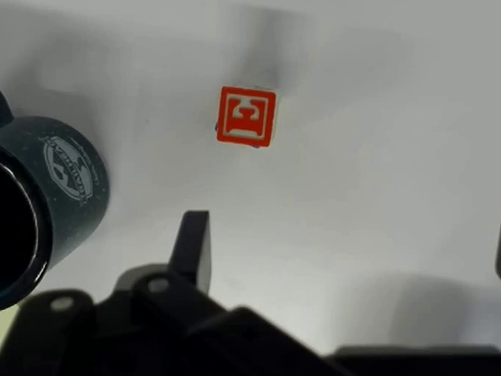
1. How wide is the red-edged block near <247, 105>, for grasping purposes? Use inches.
1.1 inches
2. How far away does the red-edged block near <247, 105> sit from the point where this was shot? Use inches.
10.7 inches
